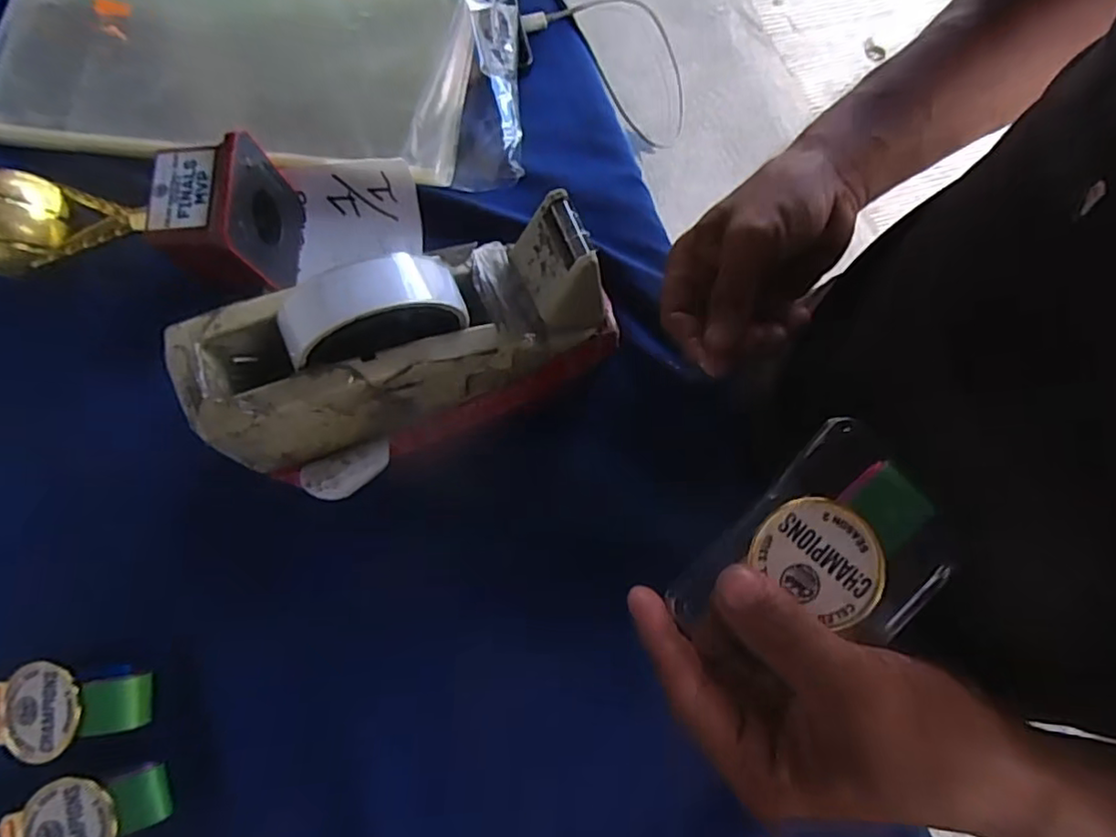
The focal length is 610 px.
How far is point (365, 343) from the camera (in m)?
0.28
